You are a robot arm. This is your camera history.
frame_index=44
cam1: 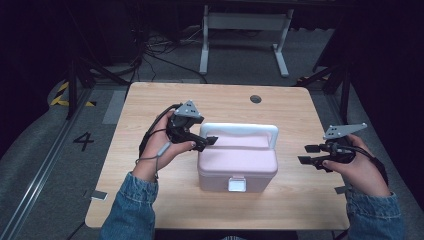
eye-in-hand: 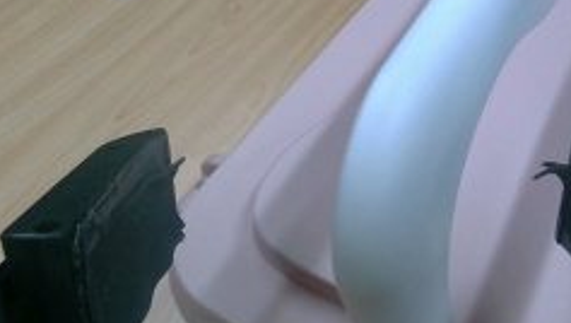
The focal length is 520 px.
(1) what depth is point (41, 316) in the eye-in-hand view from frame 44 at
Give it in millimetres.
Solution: Approx. 74 millimeters.
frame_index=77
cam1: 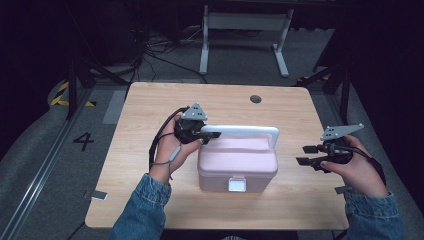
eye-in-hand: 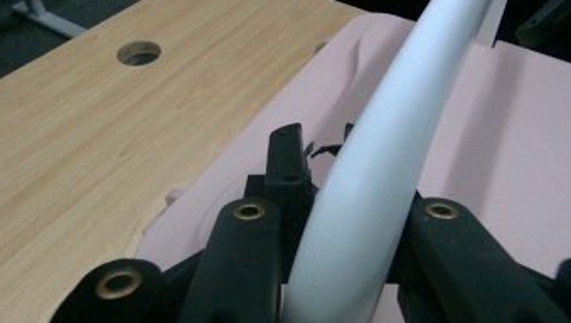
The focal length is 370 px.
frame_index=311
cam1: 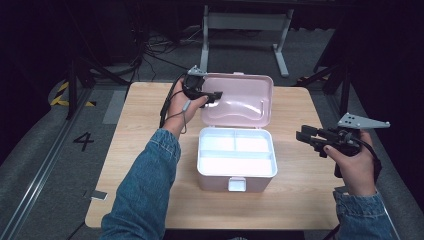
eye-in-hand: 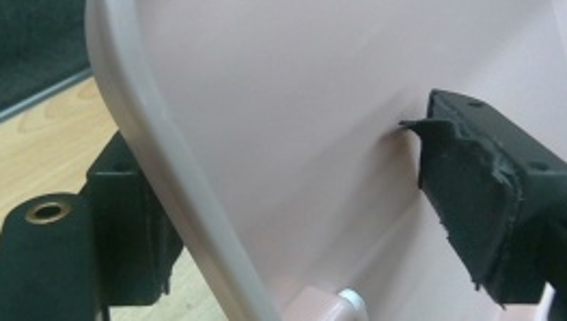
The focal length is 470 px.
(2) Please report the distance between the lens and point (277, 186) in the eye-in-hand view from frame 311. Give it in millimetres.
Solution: Approx. 107 millimeters.
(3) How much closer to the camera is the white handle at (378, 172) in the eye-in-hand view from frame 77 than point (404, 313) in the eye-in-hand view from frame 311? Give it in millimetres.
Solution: 67 millimeters.
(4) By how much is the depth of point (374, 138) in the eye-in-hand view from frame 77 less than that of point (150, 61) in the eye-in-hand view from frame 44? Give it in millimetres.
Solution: 312 millimeters.
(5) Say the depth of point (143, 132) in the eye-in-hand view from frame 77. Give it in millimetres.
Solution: Approx. 355 millimeters.
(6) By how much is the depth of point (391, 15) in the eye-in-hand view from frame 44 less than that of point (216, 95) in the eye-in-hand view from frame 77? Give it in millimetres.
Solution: 187 millimeters.
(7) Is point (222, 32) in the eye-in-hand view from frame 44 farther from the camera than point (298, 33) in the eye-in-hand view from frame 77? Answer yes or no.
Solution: No.
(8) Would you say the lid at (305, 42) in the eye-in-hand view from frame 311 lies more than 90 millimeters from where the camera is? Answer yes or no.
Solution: Yes.
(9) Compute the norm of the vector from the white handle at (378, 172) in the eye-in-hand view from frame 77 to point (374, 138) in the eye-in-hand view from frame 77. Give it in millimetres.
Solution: Approx. 8 millimeters.
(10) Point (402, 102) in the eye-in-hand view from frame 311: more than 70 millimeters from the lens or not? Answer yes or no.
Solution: Yes.
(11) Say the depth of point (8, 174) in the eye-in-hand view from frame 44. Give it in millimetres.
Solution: Approx. 336 millimeters.
